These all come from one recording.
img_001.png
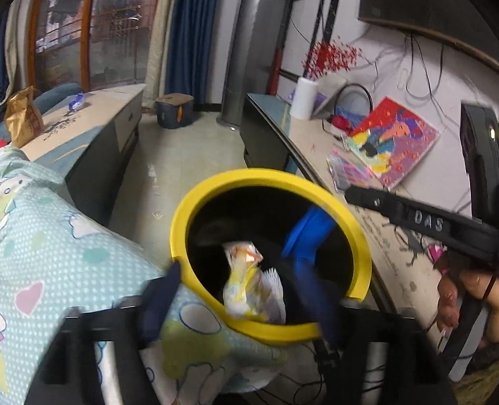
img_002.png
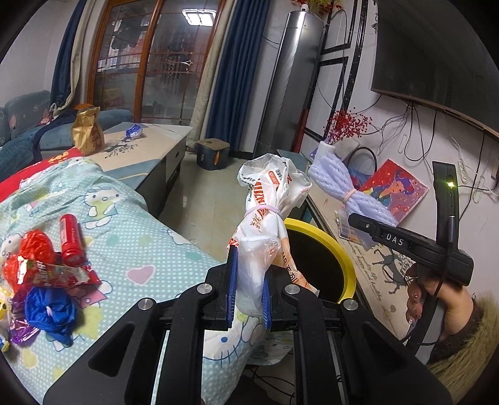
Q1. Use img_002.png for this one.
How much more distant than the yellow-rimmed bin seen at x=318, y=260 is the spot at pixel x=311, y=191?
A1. ~0.387 metres.

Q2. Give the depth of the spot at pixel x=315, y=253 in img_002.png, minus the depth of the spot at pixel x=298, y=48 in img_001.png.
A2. -0.766 metres.

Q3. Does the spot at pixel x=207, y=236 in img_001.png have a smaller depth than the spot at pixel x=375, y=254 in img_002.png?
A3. Yes.

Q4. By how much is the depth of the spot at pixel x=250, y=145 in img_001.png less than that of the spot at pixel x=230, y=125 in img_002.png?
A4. 0.812 metres.

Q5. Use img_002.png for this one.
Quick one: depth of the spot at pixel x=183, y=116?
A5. ~2.113 metres.

